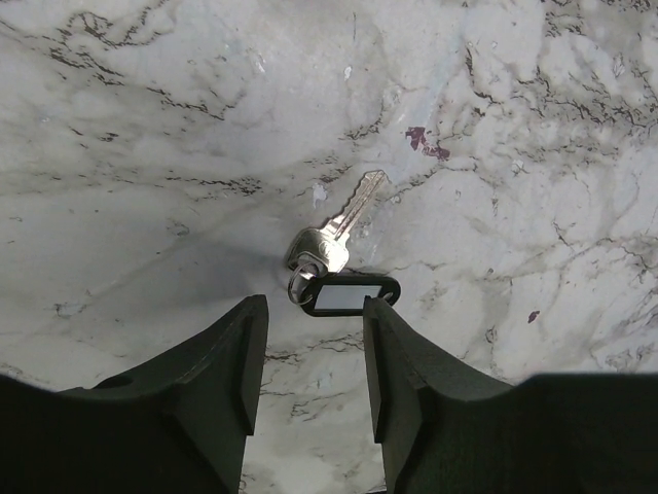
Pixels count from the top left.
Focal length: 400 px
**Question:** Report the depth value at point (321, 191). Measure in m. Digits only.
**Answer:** 0.155

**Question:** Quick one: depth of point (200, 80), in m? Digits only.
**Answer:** 0.122

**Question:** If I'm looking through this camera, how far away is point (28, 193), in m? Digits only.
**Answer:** 0.116

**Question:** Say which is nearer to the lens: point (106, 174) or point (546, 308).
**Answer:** point (106, 174)

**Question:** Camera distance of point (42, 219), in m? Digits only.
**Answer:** 0.120

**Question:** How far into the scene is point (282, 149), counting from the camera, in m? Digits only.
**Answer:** 0.142

